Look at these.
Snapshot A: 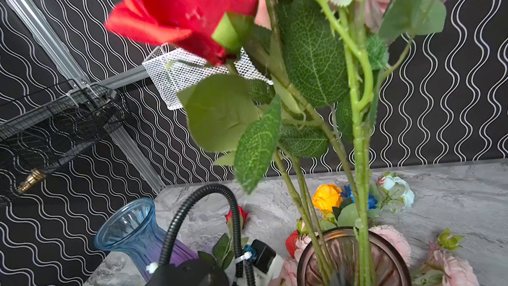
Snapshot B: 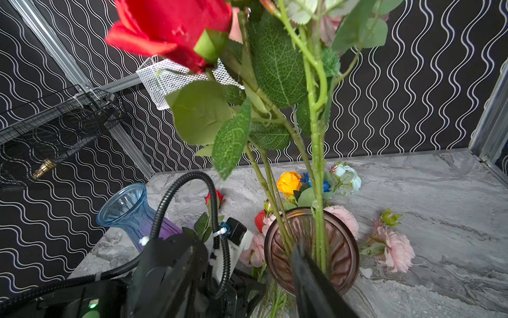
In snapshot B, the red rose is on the left.
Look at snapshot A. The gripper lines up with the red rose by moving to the left.
